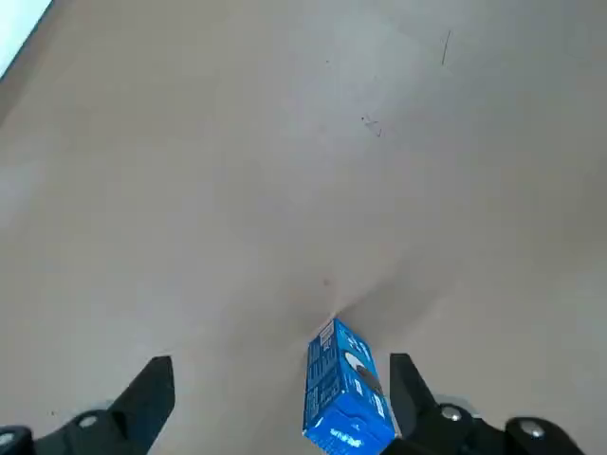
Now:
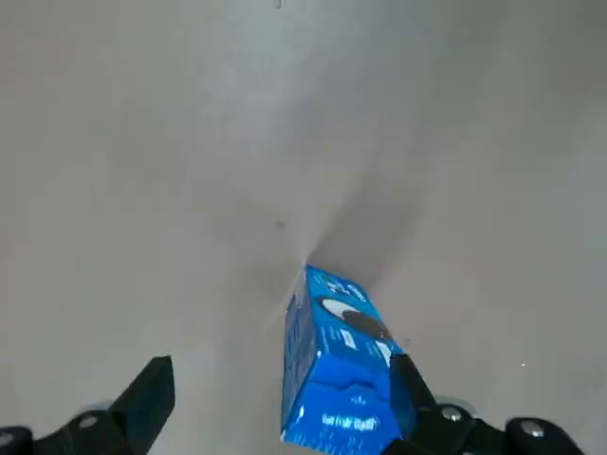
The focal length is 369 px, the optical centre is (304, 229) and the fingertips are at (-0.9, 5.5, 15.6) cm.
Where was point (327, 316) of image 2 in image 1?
[347, 366]
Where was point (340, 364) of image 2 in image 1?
[352, 402]
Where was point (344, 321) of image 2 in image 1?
[357, 373]
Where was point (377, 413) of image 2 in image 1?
[363, 438]
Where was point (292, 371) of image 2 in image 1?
[314, 393]
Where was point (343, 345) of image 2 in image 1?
[355, 390]
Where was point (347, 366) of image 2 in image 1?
[356, 404]
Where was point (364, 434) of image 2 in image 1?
[352, 448]
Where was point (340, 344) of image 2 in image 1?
[353, 389]
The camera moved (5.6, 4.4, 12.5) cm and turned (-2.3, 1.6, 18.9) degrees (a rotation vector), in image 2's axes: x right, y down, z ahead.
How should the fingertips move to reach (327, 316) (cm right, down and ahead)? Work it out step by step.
Same point in image 1: (347, 366)
Lens distortion: small
Without the rotation = (347, 366) rotated by (2.3, -1.6, -18.9) degrees = (375, 330)
Shift in x = 375 − 327 = 48 px
Pixels from centre = 375 − 304 = 71 px
Depth = (focal length × move right − pixels from centre × move ahead) ÷ shift = (369 × 5.6 − 71 × 12.5) ÷ 48 = (2066.4 − 887.5) ÷ 48 = 1178.9 ÷ 48 = 24.6 cm
Right of the camera = (x − centre x) × depth ÷ focal length = (327 − 304) × 24.6 ÷ 369 = 1.5 cm
Down from the camera = (y − centre y) × depth ÷ focal length = (316 − 229) × 24.6 ÷ 369 = 5.8 cm
Offset = (right, down, depth) − fingertips = (1.5, 5.8, 24.6) − (-0.9, 5.5, 15.6) = (2.4, 0.3, 9.0) cm
Between the fingers? no
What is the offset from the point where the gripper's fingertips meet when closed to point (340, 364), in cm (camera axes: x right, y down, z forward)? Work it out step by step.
Same point in image 1: (352, 402)
Lens distortion: small
Without the rotation = (352, 402) rotated by (2.3, -1.6, -18.9) degrees = (391, 361)
Shift in x = 391 − 340 = 51 px
Pixels from centre = 391 − 304 = 87 px
Depth = (focal length × move right − pixels from centre × move ahead) ÷ shift = (369 × 5.6 − 87 × 12.5) ÷ 51 = (2066.4 − 1087.5) ÷ 51 = 978.9 ÷ 51 = 19.2 cm
Right of the camera = (x − centre x) × depth ÷ focal length = (340 − 304) × 19.2 ÷ 369 = 1.9 cm
Down from the camera = (y − centre y) × depth ÷ focal length = (364 − 229) × 19.2 ÷ 369 = 7.0 cm
Offset = (right, down, depth) − fingertips = (1.9, 7.0, 19.2) − (-0.9, 5.5, 15.6) = (2.8, 1.5, 3.6) cm
Between the fingers? no
